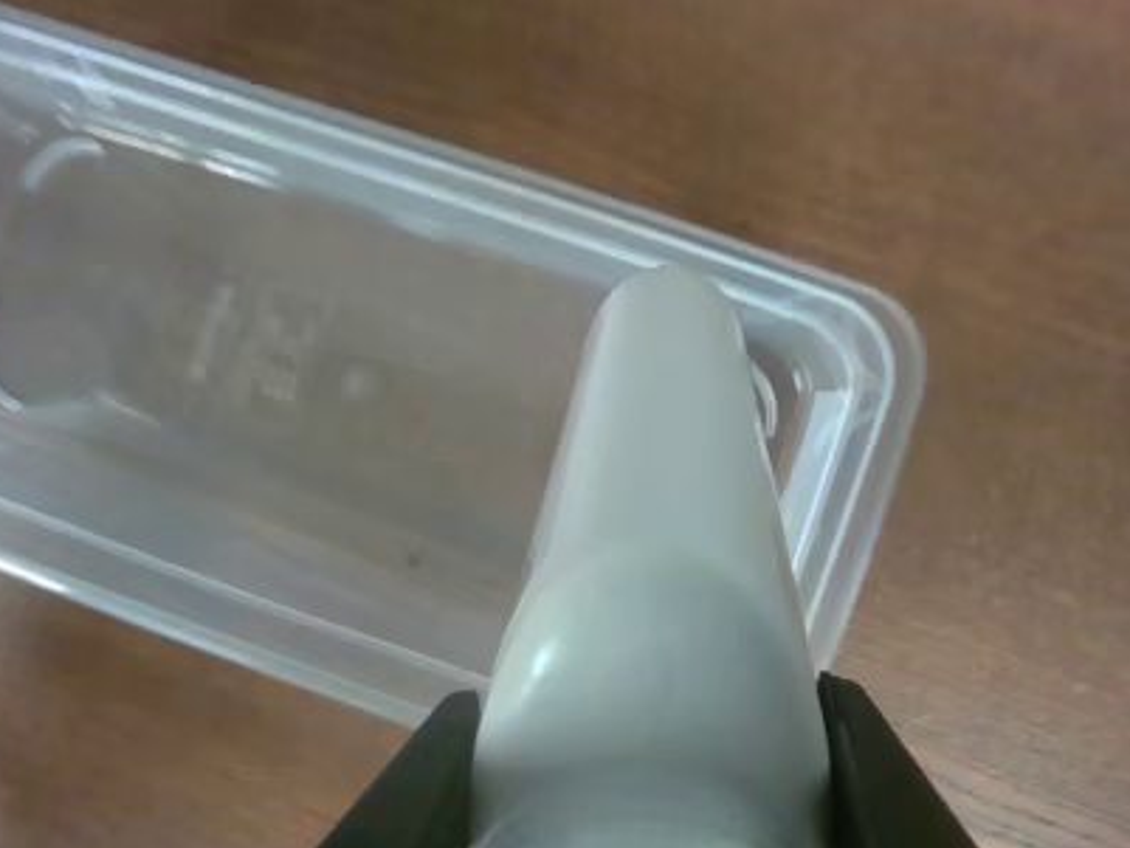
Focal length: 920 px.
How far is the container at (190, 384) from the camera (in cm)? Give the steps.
Physical span ≈ 19.5 cm
Edges: (175, 639), (343, 116)
Span in the image = sqrt((343 - 175)^2 + (639 - 116)^2) = 549 px
Distance from the camera = focal length * physical span / span in the image = 920 * 19.5 / 549 = 32.7 cm
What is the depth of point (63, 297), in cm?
32.8
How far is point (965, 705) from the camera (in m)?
0.304
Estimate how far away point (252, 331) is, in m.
0.322
